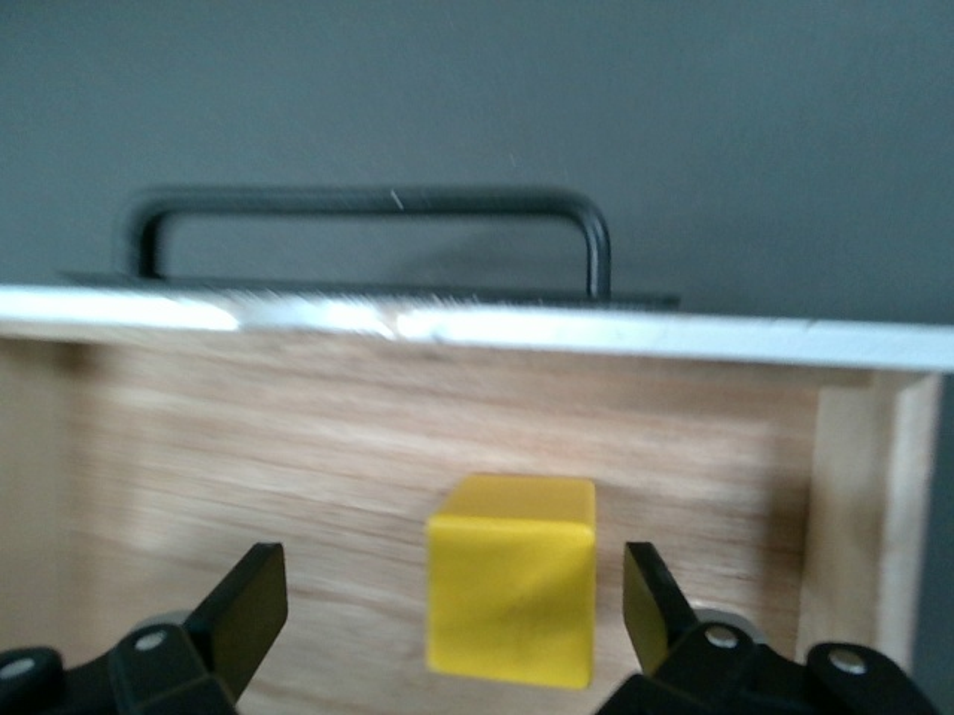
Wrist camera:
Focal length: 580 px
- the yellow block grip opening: 47 millimetres
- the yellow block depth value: 156 millimetres
